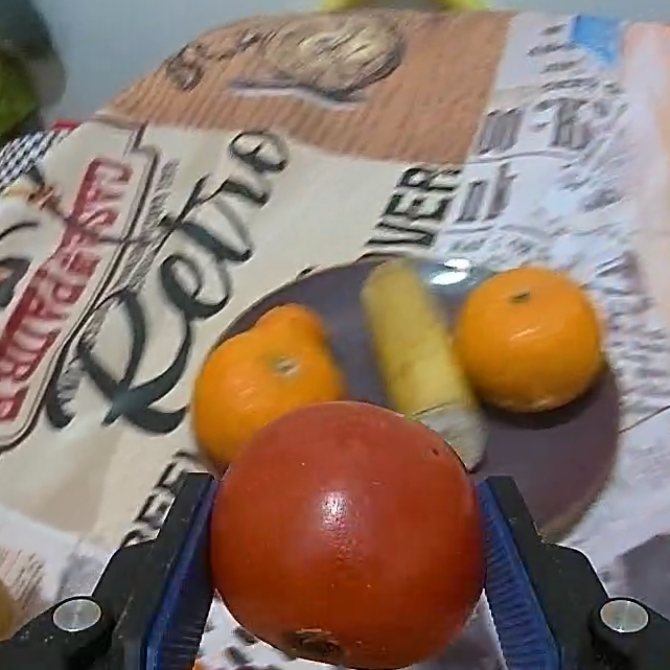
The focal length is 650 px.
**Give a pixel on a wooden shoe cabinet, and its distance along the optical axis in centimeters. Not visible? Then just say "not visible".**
not visible

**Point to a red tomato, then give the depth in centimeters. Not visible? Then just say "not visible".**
x=348, y=551, 9.0 cm

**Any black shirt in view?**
no

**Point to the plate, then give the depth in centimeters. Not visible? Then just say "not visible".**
x=583, y=468, 24.6 cm

